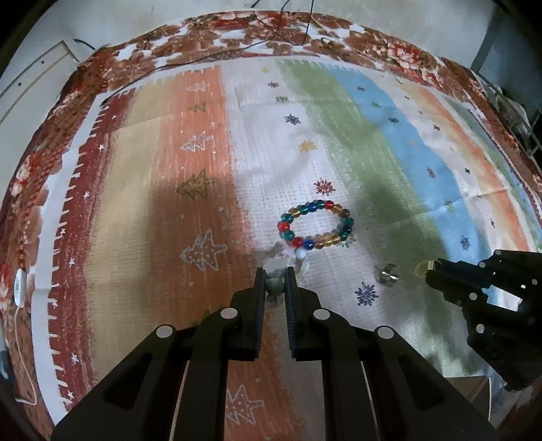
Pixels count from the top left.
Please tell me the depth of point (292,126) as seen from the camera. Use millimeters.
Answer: 254 millimeters
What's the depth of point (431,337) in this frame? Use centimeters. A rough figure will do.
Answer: 15 centimeters
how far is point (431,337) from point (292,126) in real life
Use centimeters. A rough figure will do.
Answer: 30 centimeters
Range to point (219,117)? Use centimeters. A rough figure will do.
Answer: 25 centimeters
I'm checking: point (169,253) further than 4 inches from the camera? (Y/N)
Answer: Y
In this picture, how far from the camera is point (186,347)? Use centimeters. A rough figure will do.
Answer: 6 centimeters
